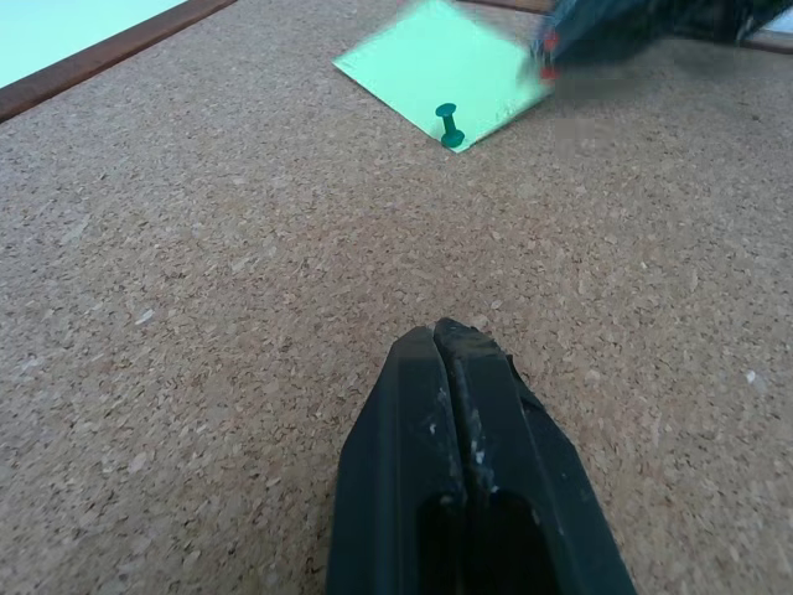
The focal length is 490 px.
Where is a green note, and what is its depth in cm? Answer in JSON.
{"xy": [434, 58], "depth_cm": 20.1}
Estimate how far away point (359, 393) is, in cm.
9.9
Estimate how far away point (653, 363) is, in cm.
10.4
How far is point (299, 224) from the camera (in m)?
0.133
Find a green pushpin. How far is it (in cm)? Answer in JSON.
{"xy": [452, 139], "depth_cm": 15.7}
